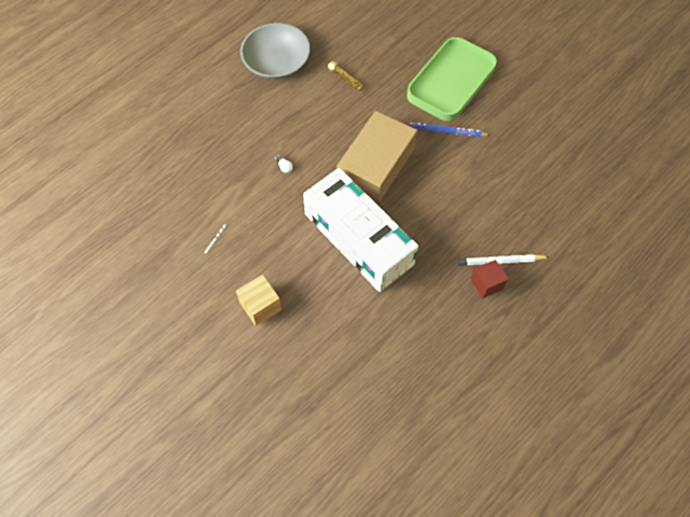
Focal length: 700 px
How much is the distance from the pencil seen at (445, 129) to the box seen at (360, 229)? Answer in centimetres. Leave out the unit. 27.5
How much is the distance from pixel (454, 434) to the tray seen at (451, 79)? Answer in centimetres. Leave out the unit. 62.9
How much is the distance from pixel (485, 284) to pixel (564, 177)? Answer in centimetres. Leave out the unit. 26.4
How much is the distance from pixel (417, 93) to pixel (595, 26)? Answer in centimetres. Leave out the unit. 36.4
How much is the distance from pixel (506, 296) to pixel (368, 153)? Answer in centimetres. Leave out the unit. 31.2
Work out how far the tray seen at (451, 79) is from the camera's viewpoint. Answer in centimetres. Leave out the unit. 126.7
